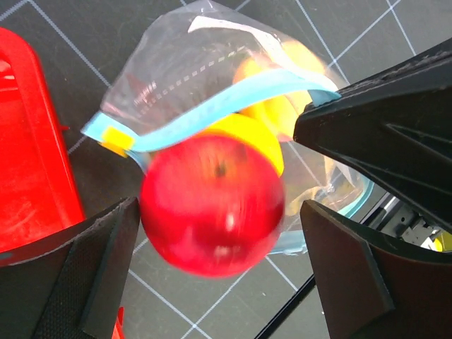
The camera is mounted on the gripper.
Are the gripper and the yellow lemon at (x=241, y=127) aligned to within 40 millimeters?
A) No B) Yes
B

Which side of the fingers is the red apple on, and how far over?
Left: 3 millimeters.

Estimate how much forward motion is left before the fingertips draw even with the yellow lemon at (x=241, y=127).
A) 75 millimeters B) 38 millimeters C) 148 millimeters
B

